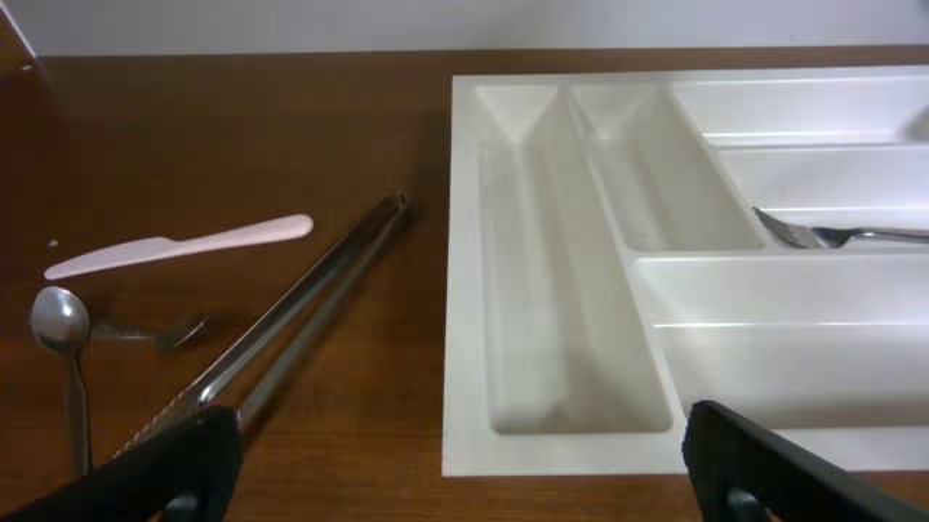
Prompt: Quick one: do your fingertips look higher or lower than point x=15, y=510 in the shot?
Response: Higher.

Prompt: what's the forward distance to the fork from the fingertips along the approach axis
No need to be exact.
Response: 229 millimetres.

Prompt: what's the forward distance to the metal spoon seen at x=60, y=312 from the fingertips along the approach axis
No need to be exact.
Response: 155 millimetres.

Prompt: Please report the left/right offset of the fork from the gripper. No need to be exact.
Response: Right by 234 millimetres.

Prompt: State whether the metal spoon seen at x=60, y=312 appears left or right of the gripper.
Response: Left.

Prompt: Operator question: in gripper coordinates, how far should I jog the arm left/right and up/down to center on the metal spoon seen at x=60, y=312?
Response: Left by 232 millimetres / down by 71 millimetres.

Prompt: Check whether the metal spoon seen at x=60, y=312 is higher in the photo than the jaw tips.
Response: Yes.

